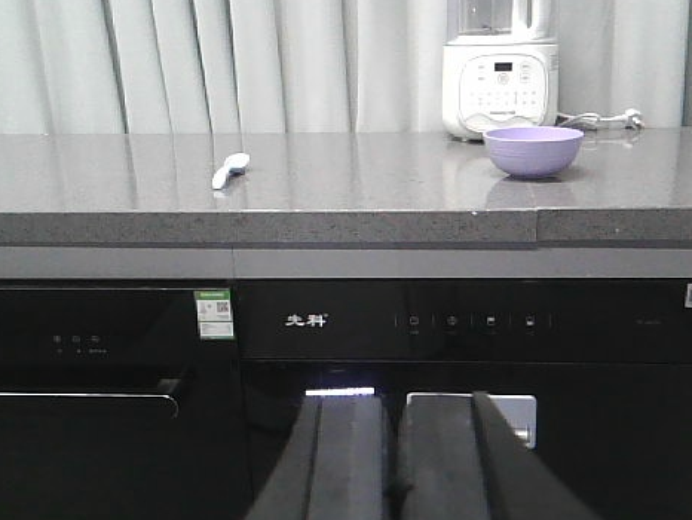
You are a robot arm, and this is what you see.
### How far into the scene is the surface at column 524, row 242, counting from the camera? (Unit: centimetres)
85.2 cm

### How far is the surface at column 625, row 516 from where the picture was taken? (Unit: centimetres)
95.1 cm

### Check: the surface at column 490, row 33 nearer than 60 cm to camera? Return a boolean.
false

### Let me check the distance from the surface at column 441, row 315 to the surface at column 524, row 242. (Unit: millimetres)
136 mm

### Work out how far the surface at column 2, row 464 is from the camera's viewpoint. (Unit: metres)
1.025 m

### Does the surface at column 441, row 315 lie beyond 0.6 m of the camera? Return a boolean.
true

